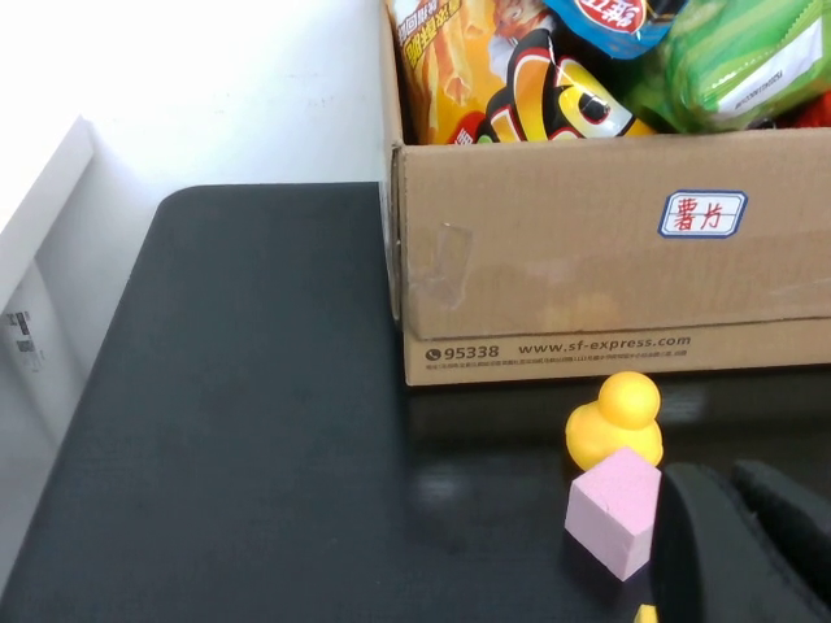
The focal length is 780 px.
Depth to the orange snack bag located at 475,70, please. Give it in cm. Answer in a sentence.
The camera is 39.7cm from the orange snack bag located at 475,70.

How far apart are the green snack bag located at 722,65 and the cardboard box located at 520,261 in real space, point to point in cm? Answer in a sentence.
It's about 12.2cm.

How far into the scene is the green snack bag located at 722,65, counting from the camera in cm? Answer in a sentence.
I'd estimate 31.6cm.

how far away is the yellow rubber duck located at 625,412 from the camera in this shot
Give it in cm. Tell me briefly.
Estimated at 38.6cm.

